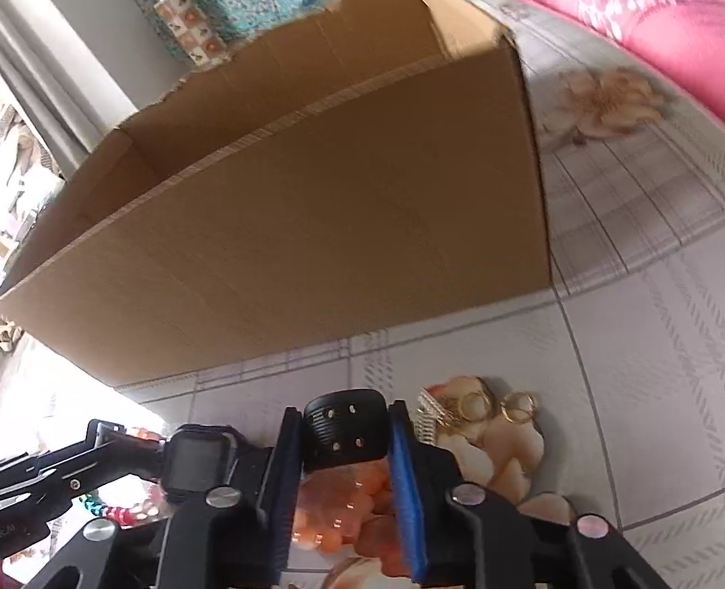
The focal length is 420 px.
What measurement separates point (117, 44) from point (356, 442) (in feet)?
6.77

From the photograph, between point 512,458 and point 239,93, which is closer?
point 512,458

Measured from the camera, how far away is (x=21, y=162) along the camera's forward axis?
1388mm

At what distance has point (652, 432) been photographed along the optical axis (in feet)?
0.36

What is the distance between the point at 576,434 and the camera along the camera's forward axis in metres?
0.12

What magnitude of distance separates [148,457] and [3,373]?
2368mm

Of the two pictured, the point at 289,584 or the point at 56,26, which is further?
the point at 56,26

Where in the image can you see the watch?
(198, 467)

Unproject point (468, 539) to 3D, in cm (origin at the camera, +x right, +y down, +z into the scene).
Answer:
(2.1, 4.6, 6.7)

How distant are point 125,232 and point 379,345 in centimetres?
11.8

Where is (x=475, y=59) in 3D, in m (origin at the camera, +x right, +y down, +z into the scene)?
(0.033, -0.068, 0.103)

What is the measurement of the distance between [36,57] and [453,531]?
2085 mm

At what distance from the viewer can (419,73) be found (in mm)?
107

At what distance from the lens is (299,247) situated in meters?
0.16

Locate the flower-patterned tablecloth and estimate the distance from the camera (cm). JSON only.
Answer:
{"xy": [684, 378], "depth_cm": 11.4}

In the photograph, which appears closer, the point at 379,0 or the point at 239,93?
the point at 379,0

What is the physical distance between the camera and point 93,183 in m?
0.25

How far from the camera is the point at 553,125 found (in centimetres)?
22.4

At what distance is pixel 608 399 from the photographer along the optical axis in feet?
0.41

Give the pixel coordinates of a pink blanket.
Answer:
(718, 41)
